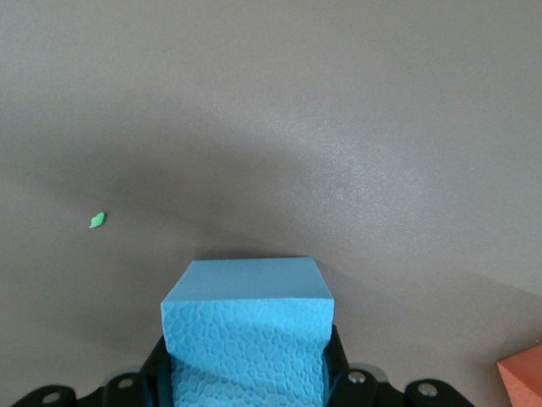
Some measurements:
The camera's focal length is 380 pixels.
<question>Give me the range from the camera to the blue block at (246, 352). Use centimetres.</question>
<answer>13 cm.</answer>
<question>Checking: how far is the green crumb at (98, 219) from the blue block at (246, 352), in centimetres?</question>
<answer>10 cm.</answer>
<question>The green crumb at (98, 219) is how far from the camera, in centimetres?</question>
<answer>18 cm.</answer>
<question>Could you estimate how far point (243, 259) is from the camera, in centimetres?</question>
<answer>18 cm.</answer>
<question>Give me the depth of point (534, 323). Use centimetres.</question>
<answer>19 cm.</answer>
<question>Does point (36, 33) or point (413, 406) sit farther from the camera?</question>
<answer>Point (36, 33).</answer>
